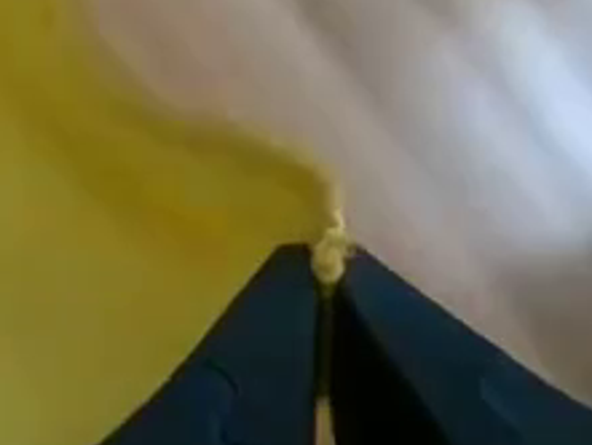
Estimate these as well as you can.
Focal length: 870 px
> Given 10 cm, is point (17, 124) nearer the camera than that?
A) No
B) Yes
A)
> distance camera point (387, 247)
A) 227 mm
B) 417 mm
A)
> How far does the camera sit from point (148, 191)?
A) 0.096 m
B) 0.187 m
B)
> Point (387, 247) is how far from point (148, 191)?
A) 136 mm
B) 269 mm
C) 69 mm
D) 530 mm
C)
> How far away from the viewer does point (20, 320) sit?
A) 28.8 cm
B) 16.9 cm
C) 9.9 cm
B)
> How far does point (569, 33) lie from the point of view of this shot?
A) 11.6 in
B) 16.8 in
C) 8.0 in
A)
